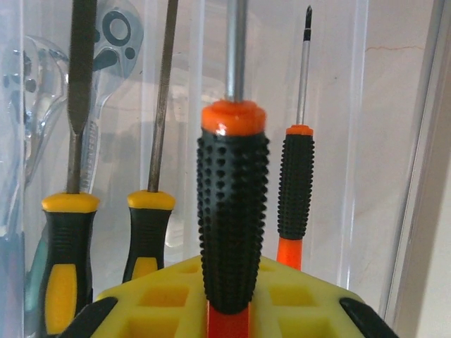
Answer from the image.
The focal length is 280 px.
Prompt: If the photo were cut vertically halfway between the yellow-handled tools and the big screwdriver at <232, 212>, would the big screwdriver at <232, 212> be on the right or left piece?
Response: right

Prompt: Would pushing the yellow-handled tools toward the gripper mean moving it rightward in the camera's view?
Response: yes

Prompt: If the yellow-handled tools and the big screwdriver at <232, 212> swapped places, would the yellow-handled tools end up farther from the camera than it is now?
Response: no

